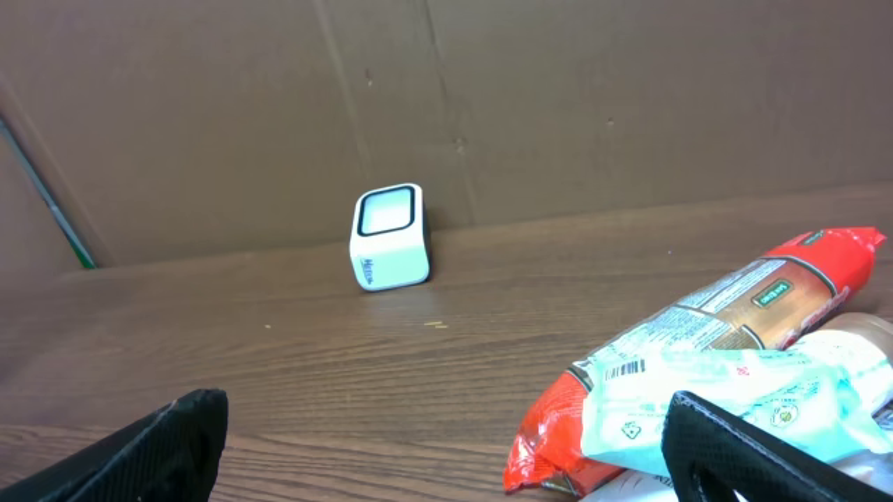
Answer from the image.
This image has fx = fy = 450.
**Question:** whats the distance gripper tips -> the long red package @ [773, 299]
Answer in cm. Leave out the unit.
**Answer:** 29.2

